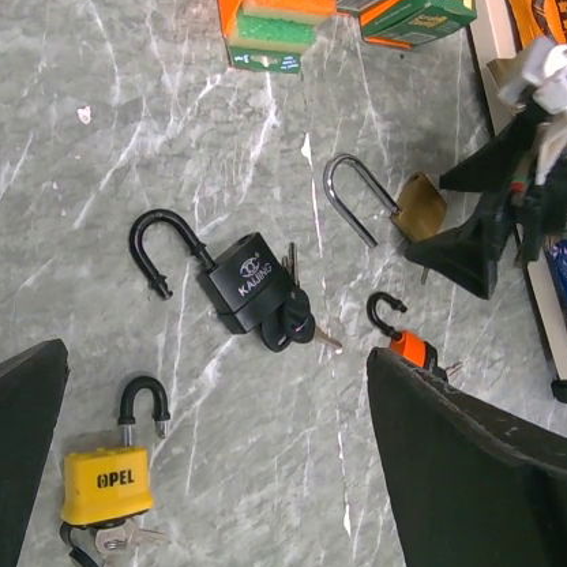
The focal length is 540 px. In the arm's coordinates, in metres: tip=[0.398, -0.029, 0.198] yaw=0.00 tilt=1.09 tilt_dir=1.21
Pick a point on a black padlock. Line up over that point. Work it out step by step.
Black padlock: at (246, 284)
Going straight down, the gripper lands at: (46, 348)
Gap right in the picture ~ 0.118 m
Gap up in the picture ~ 0.042 m
Picture right, in the arm's axes = (cos(yaw), sin(yaw)) = (cos(0.00), sin(0.00)) = (1.000, 0.000)
Picture up, in the arm's axes = (-sin(yaw), cos(yaw)) = (0.000, 1.000)
Move = gap right * picture right + gap up * picture up = 0.118 * (1.000, 0.000) + 0.042 * (0.000, 1.000) = (0.118, 0.042) m
Target = tip + move = (0.398, -0.029) + (0.118, 0.042) = (0.516, 0.013) m
Length of the move = sqrt(0.118**2 + 0.042**2) = 0.125 m
Lined up to begin with (within 0.02 m)? 0.125 >= 0.02, so no
